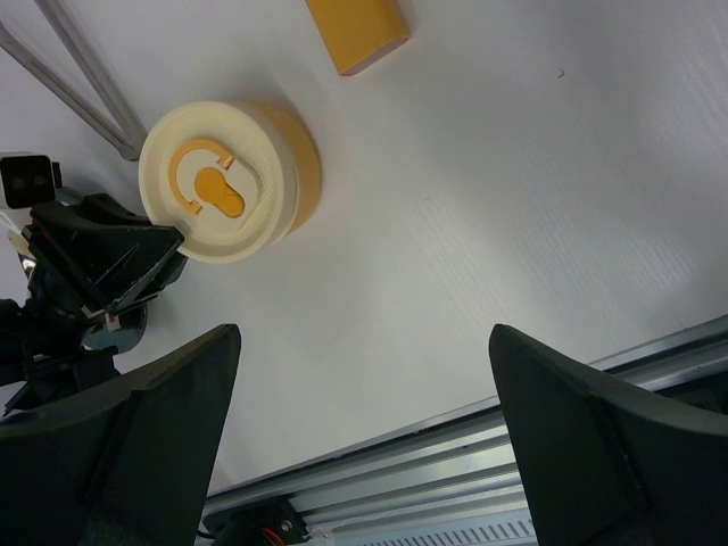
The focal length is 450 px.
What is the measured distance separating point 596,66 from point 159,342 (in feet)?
1.739

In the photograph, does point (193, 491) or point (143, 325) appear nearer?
point (193, 491)

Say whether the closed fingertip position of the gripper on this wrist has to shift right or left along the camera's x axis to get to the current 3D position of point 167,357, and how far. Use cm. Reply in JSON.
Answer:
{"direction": "left", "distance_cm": 4.9}

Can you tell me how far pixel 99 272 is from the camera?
0.331 metres

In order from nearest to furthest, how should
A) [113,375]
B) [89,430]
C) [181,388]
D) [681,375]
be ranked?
[89,430] → [181,388] → [681,375] → [113,375]

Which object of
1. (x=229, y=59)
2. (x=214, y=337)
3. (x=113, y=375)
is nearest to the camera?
(x=214, y=337)

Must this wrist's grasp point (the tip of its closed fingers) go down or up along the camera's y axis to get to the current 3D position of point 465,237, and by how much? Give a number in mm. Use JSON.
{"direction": "up", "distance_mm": 50}

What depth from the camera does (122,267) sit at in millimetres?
334

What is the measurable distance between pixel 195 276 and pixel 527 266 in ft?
1.108

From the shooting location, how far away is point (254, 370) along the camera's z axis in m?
0.495

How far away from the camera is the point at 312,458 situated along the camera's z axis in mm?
514

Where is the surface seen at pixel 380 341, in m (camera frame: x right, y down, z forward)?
(0.011, 0.058, 0.407)

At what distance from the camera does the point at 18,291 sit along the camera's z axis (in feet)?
2.111

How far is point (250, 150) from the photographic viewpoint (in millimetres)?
309

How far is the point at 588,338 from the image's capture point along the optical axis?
327 millimetres

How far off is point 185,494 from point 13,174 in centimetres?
37.1

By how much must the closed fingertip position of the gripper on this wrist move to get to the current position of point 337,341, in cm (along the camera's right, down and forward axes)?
(-2.8, 4.2, 27.9)

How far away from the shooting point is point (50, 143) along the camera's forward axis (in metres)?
0.491

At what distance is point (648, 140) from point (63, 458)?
0.313m

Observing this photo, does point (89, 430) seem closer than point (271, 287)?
Yes

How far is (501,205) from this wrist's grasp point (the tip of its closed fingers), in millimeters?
206

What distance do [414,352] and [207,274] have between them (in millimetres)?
232

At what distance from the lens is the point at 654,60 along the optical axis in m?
0.250

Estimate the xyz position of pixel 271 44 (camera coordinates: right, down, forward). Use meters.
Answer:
(-0.075, -0.180, 0.341)

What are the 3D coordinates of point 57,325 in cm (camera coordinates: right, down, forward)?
(-25.5, 3.9, 36.1)

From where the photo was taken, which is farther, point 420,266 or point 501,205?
point 420,266

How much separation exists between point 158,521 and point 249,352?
1.325ft
